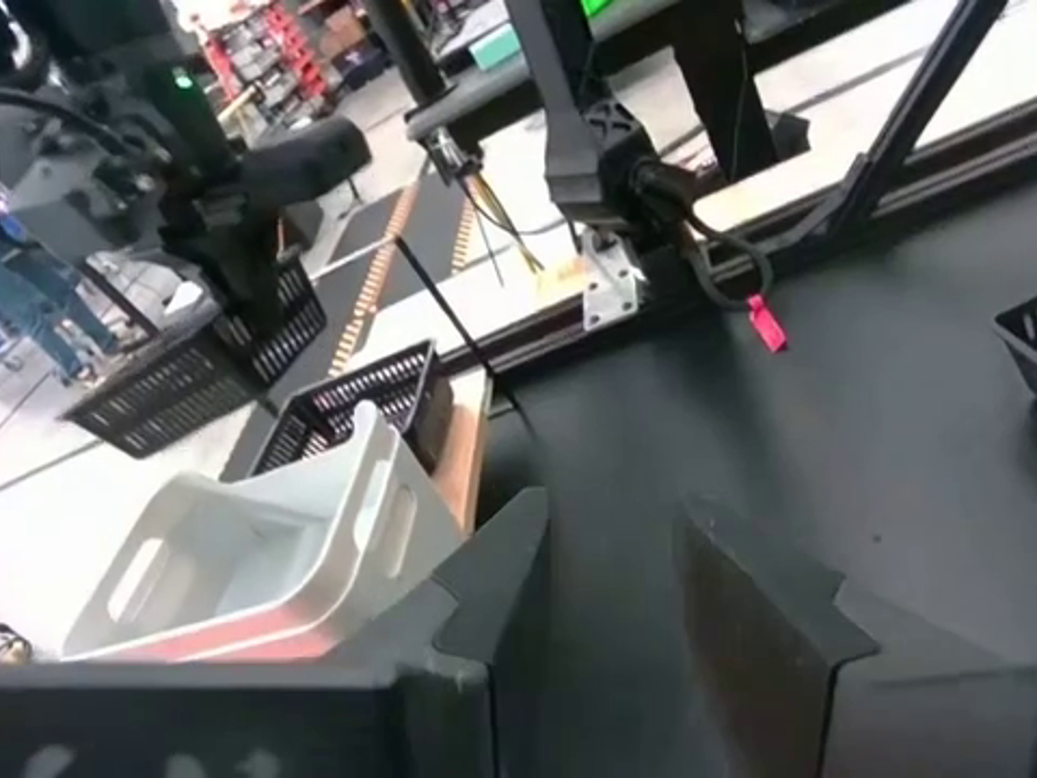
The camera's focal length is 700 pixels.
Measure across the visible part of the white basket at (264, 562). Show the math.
True size ≈ 21.2 cm
Edges: (68, 636), (438, 490)
Size in pixels = √((438 - 68)² + (636 - 490)²) = 398 px
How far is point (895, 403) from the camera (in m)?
0.415
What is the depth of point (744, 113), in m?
0.850
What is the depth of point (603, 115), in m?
0.498
